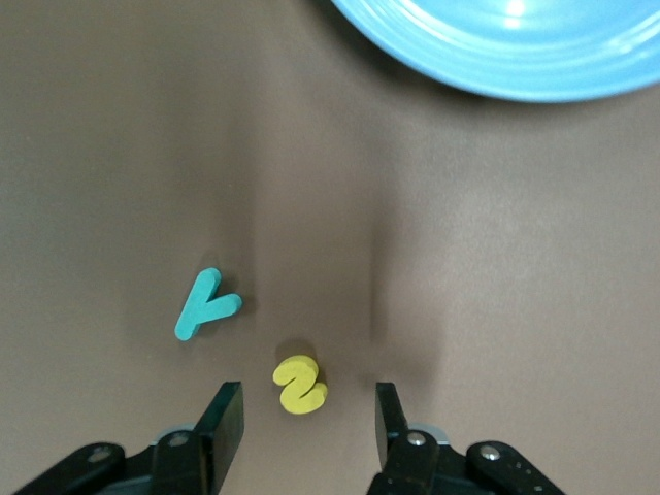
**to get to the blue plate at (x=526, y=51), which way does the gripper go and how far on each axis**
right: 3.3 inches, up: 5.5 inches and back: 0.1 inches

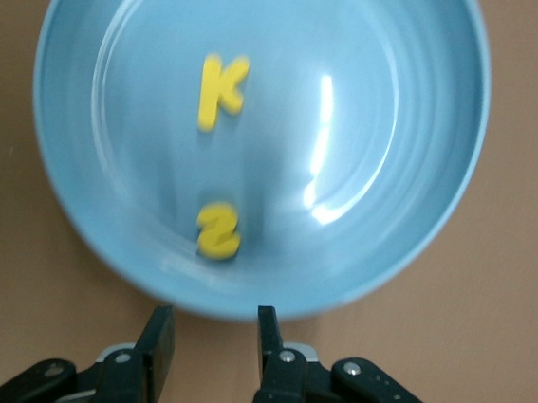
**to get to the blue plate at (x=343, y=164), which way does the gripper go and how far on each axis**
right: 2.4 inches, up: 2.8 inches and forward: 0.8 inches

